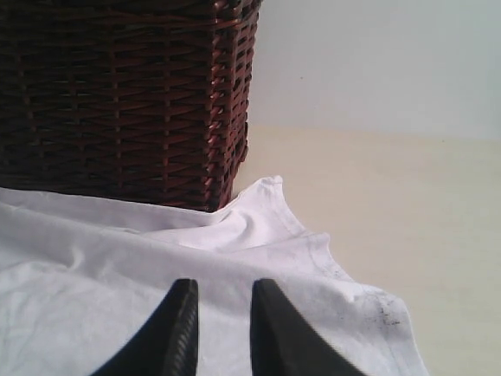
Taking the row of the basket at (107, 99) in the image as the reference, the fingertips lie below it.
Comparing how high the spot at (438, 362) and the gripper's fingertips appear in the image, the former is lower.
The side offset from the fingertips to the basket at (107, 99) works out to 9.5 cm left.
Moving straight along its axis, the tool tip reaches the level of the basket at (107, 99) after 26.1 cm.
